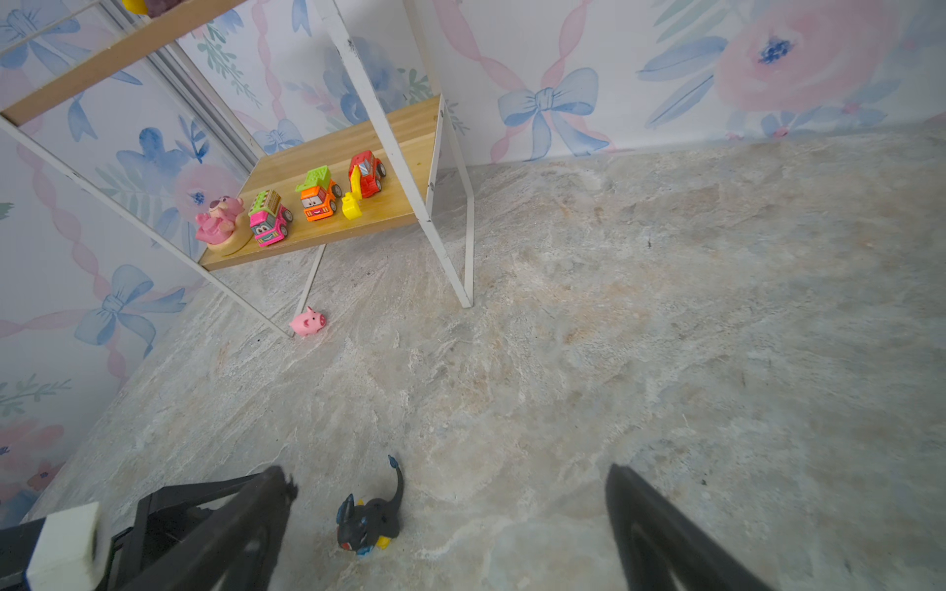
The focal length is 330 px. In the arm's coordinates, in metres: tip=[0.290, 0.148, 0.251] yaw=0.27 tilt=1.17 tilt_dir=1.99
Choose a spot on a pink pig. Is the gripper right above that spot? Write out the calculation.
Pink pig: at (307, 323)
Going straight down, the gripper lands at: (538, 543)
Offset right in the picture ≈ -0.284 m
Offset up in the picture ≈ 0.252 m
Picture right, in the arm's axes = (cos(yaw), sin(yaw)) = (cos(0.27), sin(0.27)) = (0.964, 0.267)
Picture up, in the arm's axes = (-sin(yaw), cos(yaw)) = (-0.267, 0.964)
Move = offset right * picture right + offset up * picture up = -0.284 * (0.964, 0.267) + 0.252 * (-0.267, 0.964) = (-0.341, 0.167) m
Target = tip + move = (0.290, 0.148) + (-0.341, 0.167) = (-0.051, 0.315) m
Distance to move = sqrt((-0.341)^2 + 0.167^2) = 0.380 m
Lined up (within 0.02 m)? 0.380 >= 0.02, so no
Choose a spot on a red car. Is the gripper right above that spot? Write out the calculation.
Red car: at (372, 167)
Going straight down, the gripper lands at: (538, 543)
Offset right in the picture ≈ -0.094 m
Offset up in the picture ≈ 0.281 m
Picture right, in the arm's axes = (cos(yaw), sin(yaw)) = (cos(0.27), sin(0.27)) = (0.964, 0.267)
Picture up, in the arm's axes = (-sin(yaw), cos(yaw)) = (-0.267, 0.964)
Move = offset right * picture right + offset up * picture up = -0.094 * (0.964, 0.267) + 0.281 * (-0.267, 0.964) = (-0.166, 0.246) m
Target = tip + move = (0.290, 0.148) + (-0.166, 0.246) = (0.124, 0.394) m
Distance to move = sqrt((-0.166)^2 + 0.246^2) = 0.297 m
Lined up (within 0.02 m)? 0.297 >= 0.02, so no
